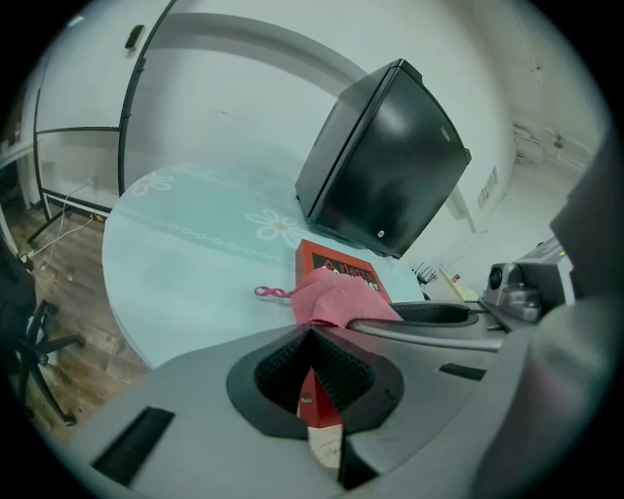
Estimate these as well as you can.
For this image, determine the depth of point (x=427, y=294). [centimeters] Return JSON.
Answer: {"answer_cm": 204.0}
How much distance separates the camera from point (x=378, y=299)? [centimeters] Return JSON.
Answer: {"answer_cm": 11.0}
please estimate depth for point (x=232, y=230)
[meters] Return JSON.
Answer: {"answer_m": 0.248}
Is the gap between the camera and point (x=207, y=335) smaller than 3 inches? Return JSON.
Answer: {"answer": false}
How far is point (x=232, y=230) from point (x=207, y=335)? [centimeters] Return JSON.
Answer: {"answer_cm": 18.5}
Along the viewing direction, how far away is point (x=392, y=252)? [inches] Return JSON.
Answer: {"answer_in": 19.1}
